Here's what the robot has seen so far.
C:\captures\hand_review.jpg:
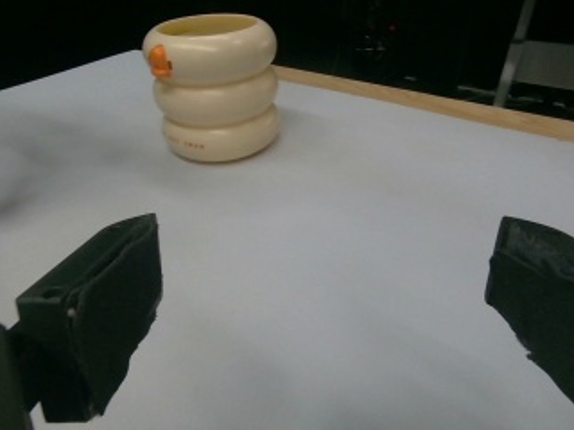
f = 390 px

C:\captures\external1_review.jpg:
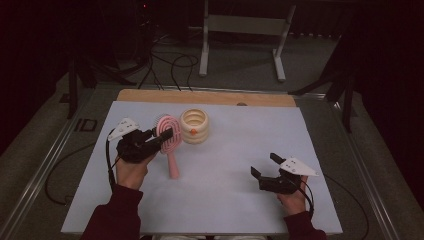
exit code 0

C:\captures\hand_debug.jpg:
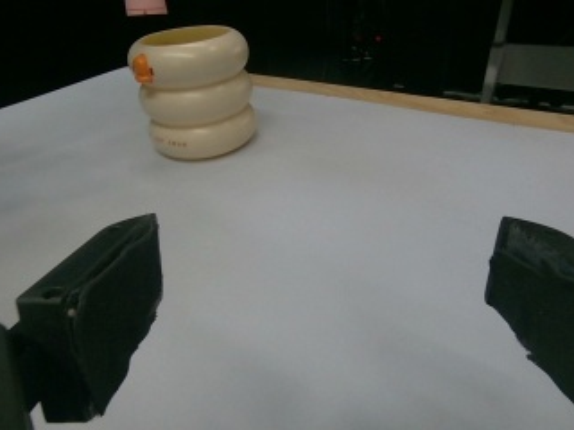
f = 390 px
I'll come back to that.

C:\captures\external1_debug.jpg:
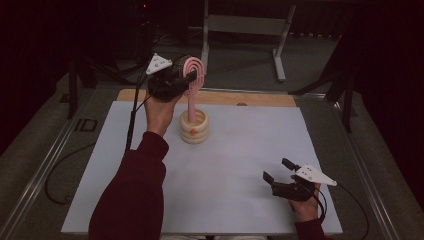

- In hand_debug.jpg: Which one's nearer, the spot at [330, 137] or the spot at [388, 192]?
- the spot at [388, 192]
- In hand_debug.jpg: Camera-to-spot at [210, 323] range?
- around 8.0 in
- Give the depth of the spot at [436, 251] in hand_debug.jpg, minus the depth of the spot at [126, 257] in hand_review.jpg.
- 6.2 in
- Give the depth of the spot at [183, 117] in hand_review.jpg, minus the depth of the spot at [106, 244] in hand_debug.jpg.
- 8.7 in
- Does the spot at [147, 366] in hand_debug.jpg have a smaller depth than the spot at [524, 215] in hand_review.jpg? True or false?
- true
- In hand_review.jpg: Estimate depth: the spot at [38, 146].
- around 14.3 in
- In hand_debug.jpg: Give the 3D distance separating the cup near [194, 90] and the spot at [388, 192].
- around 6.9 in
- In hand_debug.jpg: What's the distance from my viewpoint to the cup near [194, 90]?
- around 12.5 in
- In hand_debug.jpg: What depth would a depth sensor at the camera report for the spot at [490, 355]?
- around 6.9 in
